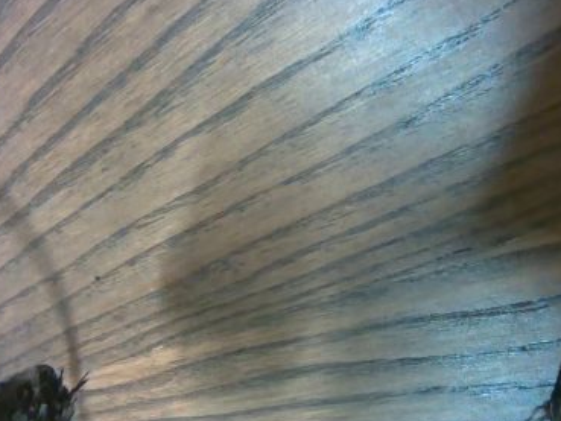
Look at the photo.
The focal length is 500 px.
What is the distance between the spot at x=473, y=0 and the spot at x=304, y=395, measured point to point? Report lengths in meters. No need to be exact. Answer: 0.09
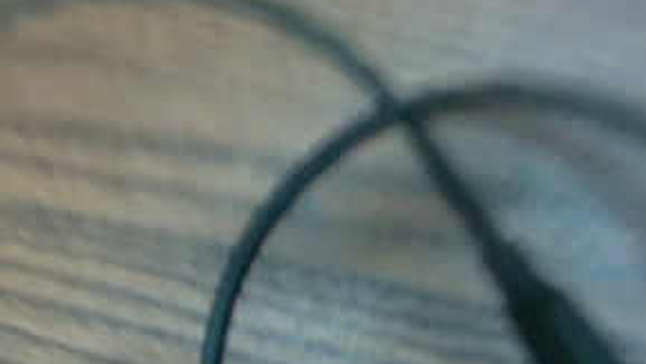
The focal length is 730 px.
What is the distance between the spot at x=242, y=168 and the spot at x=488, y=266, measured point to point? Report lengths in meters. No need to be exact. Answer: 0.05
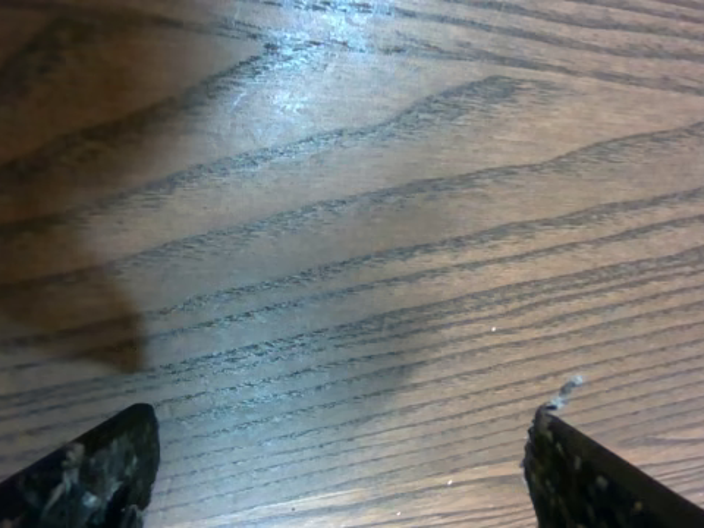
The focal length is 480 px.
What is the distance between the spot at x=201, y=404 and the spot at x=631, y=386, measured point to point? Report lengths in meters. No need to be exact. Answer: 0.14
